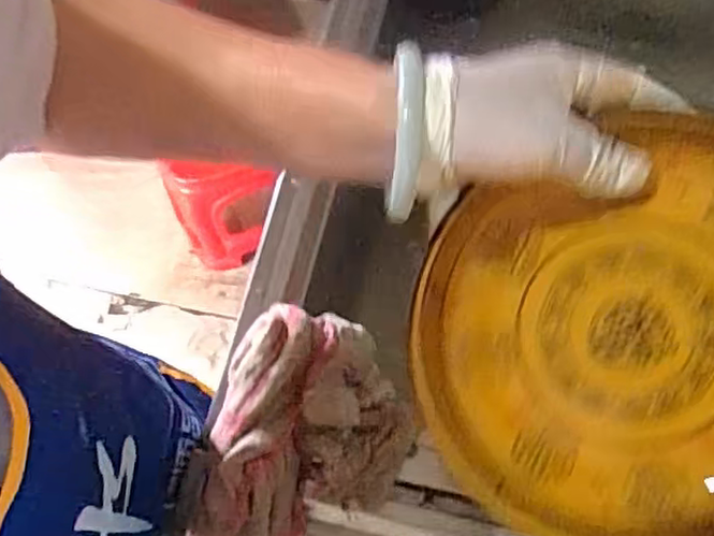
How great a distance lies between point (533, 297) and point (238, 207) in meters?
1.037

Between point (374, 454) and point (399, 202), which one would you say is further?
point (374, 454)

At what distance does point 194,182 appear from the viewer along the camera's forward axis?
129.3cm

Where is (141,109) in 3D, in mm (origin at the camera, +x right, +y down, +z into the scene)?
(-107, -78, 381)

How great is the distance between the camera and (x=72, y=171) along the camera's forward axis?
1477mm

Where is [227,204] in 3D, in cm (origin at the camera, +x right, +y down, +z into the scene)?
(-23.1, -11.0, 135.3)

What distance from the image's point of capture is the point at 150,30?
361mm

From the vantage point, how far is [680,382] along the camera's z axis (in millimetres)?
358

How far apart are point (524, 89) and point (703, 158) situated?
0.092 metres

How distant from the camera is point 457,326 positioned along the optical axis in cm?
38.9

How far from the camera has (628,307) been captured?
0.360m

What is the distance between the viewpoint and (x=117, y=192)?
1.473 m

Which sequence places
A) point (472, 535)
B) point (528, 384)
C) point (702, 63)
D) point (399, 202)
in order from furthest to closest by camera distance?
point (702, 63), point (472, 535), point (528, 384), point (399, 202)

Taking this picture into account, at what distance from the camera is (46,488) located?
266 mm

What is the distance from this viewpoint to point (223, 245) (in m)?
1.446

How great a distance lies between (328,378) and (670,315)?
8.51 inches

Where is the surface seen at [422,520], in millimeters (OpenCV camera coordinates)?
(45, 169, 464)

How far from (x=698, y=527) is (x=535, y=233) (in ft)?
0.569

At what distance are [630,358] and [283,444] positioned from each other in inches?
8.66

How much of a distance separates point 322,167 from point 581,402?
7.31 inches

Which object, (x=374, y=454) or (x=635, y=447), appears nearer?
(x=635, y=447)

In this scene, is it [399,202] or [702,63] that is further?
[702,63]

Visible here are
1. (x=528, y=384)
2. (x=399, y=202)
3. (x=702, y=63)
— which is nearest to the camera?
(x=399, y=202)
